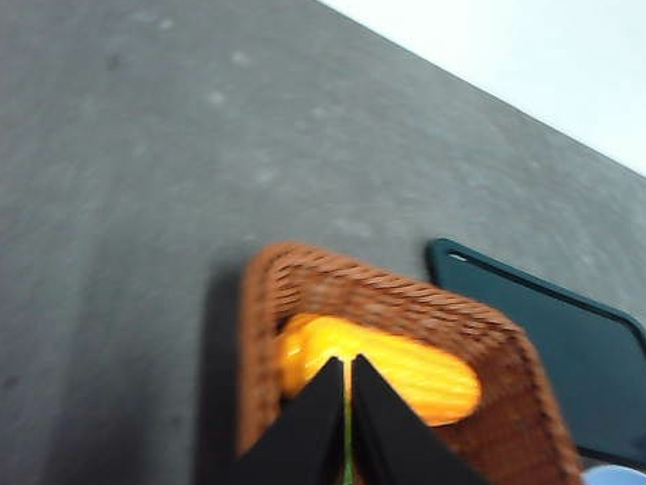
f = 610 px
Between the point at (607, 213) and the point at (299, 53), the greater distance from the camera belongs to the point at (607, 213).
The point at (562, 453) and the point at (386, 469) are 29.5 centimetres apart.
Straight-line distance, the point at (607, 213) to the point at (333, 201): 47.3 centimetres.
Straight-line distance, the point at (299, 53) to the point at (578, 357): 38.9 centimetres.
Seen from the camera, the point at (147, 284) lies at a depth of 34.5 centimetres.
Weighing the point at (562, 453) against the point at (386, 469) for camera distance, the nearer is the point at (386, 469).
